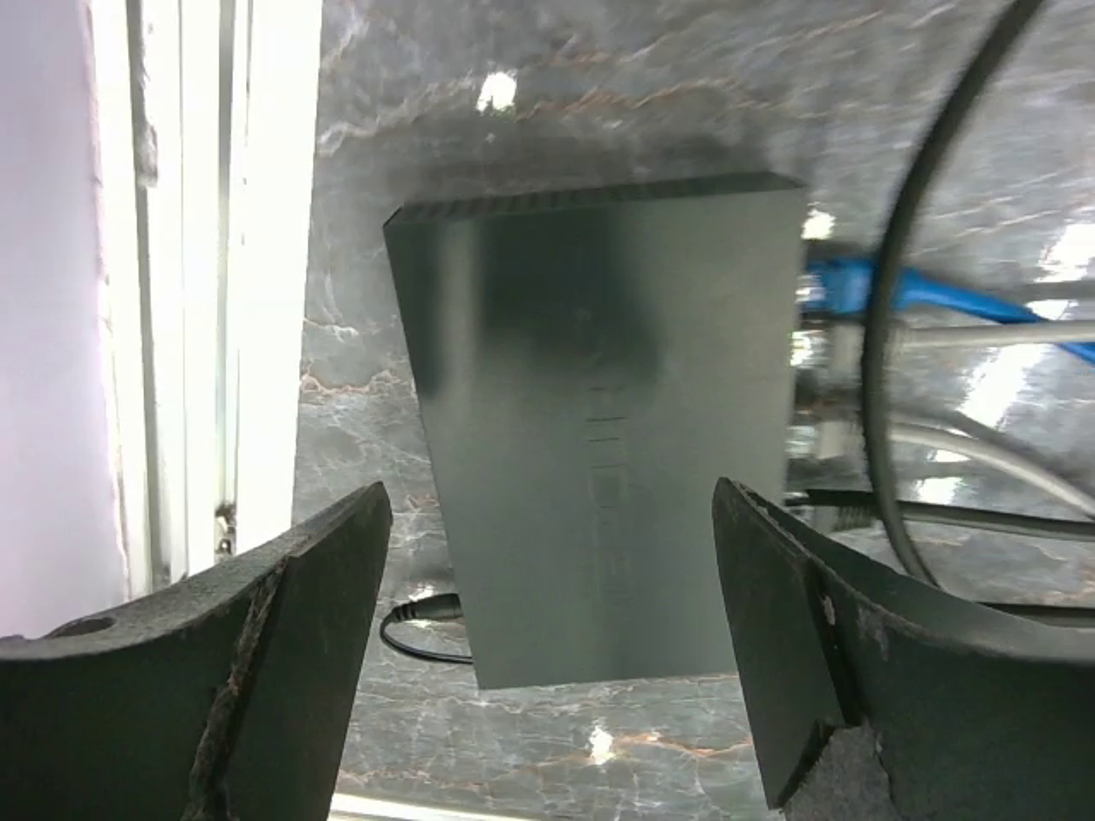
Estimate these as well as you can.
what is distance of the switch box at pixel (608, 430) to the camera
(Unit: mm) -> 182 mm.
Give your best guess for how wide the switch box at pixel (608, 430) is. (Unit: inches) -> 3.9 in.
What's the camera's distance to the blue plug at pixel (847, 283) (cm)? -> 18.7 cm.
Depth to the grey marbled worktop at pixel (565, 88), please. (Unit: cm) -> 16.5 cm.
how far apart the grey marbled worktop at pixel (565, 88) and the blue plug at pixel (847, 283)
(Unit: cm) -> 9.3 cm.
